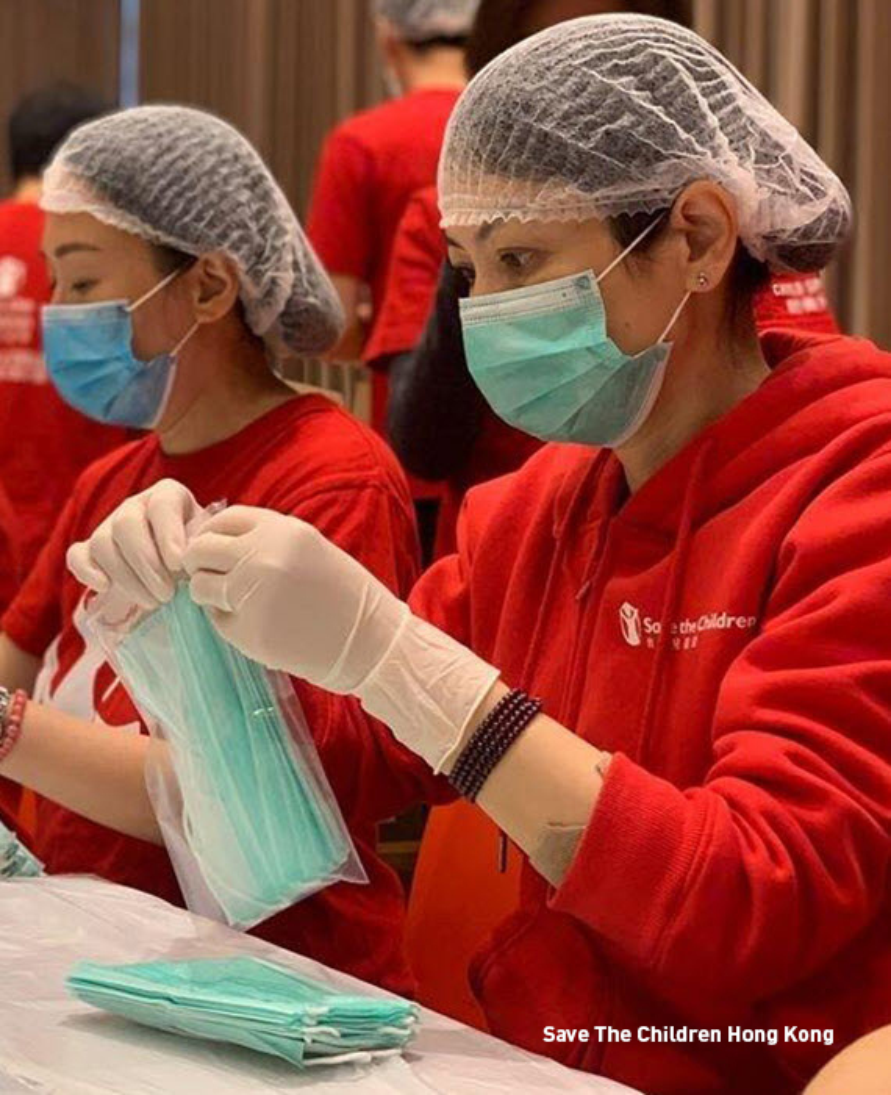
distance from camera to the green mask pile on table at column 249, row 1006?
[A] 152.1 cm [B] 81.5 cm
A
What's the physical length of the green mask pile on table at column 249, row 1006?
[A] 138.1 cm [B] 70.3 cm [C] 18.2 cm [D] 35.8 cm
C
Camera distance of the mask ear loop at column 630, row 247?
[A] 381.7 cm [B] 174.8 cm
B
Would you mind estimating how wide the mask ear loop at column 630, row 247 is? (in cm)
0.4 cm
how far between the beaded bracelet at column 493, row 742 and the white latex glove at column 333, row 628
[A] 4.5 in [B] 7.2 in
A
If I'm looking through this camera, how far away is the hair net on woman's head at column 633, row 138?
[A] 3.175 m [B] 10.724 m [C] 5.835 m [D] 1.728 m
D
